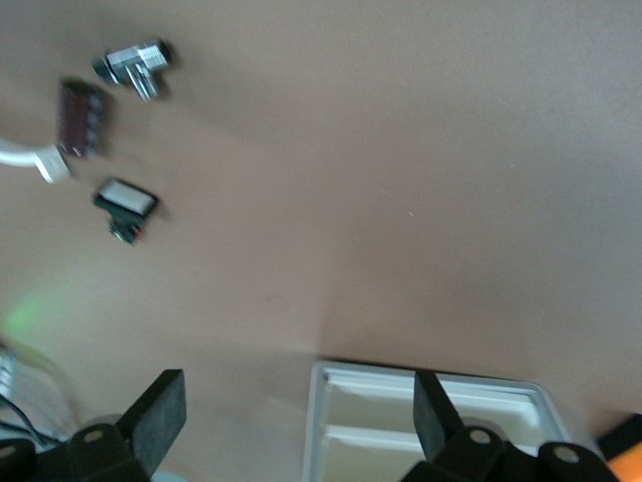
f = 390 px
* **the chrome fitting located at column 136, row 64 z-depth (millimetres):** 302
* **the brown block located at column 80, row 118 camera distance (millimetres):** 326
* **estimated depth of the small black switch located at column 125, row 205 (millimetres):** 365
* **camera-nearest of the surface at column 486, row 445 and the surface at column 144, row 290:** surface at column 486, row 445
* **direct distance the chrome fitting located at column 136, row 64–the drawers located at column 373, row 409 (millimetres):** 456
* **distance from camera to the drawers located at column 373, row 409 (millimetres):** 500
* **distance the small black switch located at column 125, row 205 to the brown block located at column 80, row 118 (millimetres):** 82
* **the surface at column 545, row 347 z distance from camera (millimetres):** 448
